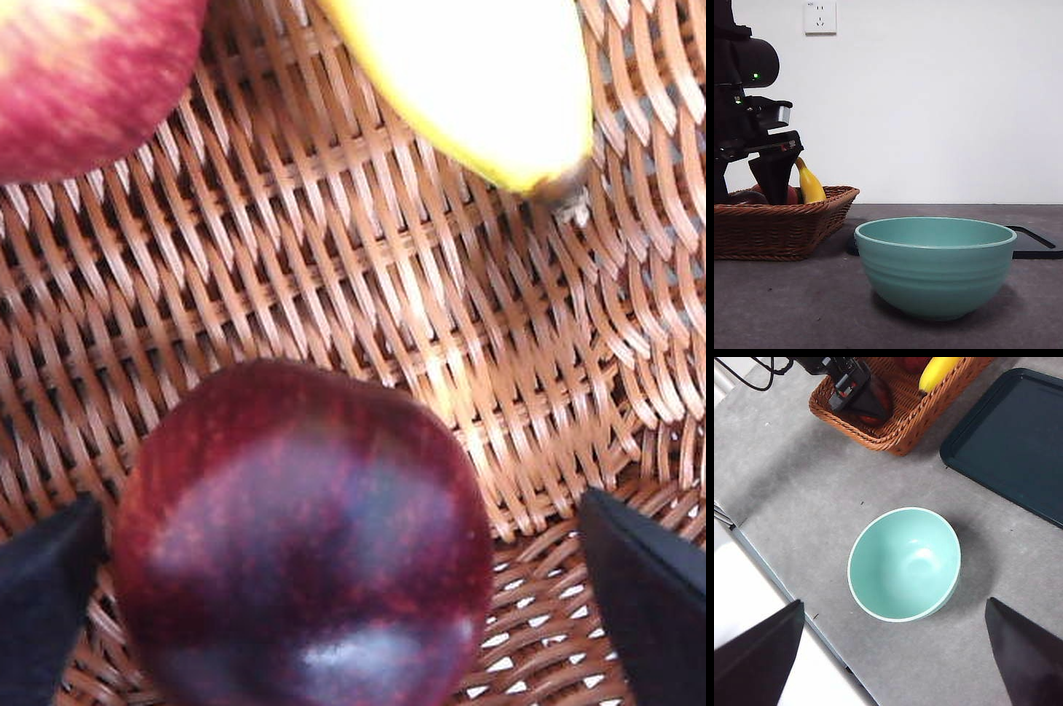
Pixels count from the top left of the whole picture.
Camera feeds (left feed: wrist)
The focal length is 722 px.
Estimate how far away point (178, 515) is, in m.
0.100
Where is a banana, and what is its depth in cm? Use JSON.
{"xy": [474, 51], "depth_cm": 11.2}
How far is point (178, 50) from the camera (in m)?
0.107
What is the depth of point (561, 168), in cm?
11.9
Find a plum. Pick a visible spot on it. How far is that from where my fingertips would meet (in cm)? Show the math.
Where the fingertips would meet: pixel (349, 512), depth ≈ 12.3 cm
Plum: pixel (301, 547), depth ≈ 9.4 cm
Forward = object depth − fingertip depth = 9.4 − 12.3 = -2.9 cm
Right of the fingertips ≈ -0.6 cm
Down from the fingertips ≈ -0.3 cm
Total distance = √(forward² + right² + down²) = √((-2.9)² + (-0.6)² + (-0.3)²) = 3.0 cm
